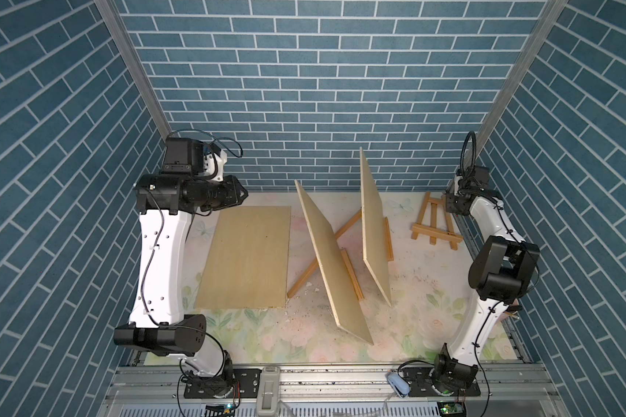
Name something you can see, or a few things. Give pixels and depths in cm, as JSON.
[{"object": "grey rail handle", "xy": [269, 393], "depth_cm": 72.1}]
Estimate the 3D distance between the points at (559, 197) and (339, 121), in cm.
69.3
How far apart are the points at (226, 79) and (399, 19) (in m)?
0.55
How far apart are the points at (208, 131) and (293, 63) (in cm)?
41.9
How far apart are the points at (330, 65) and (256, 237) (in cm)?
66.8
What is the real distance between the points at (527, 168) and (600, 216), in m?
0.27
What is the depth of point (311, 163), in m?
1.15
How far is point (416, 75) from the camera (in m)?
0.87
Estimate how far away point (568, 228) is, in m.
0.70
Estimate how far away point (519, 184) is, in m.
0.86
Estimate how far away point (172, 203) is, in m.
0.42
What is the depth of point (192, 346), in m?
0.45
